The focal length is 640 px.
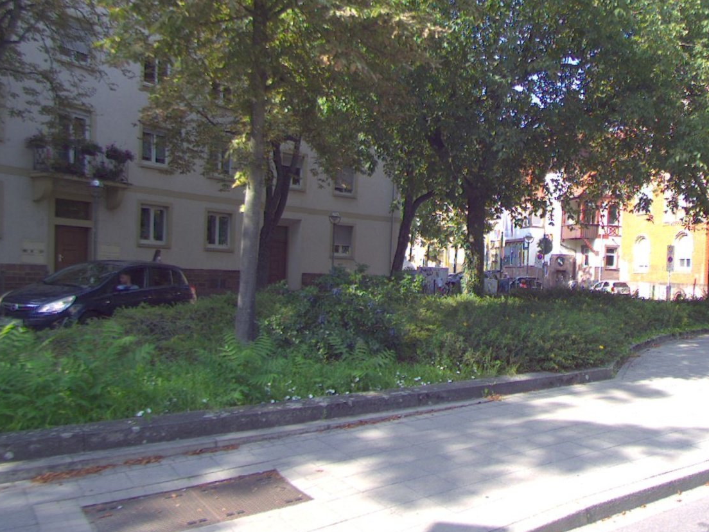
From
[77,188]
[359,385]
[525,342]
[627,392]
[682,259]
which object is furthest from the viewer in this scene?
[682,259]

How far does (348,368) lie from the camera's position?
6441mm

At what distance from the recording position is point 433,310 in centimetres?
1175

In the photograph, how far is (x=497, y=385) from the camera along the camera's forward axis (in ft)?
22.5

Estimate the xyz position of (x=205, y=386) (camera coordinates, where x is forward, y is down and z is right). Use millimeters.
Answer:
(5892, 1051, -1328)

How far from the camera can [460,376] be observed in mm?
7052

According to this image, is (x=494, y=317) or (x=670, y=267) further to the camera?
(x=670, y=267)

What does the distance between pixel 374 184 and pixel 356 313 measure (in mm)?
26207

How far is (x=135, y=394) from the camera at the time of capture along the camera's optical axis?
5.56 meters

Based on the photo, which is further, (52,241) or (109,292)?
(52,241)

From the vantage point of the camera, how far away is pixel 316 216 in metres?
31.7

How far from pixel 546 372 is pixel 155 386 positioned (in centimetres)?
433

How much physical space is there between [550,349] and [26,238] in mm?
20018

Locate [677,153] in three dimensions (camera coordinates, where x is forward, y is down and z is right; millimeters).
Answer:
(11822, -2093, 6229)

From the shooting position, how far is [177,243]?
27.1 metres

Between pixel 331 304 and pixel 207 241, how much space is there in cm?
2608

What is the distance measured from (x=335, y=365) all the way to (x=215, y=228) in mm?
22042

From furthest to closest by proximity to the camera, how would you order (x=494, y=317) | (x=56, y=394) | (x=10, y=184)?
(x=10, y=184) → (x=494, y=317) → (x=56, y=394)

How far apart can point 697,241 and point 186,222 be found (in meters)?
30.9

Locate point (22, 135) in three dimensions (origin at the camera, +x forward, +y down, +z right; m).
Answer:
(22.42, -4.11, -10.86)

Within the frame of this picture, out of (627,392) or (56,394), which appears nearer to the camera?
(56,394)

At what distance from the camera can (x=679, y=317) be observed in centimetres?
1388

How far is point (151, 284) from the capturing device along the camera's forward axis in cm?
1296
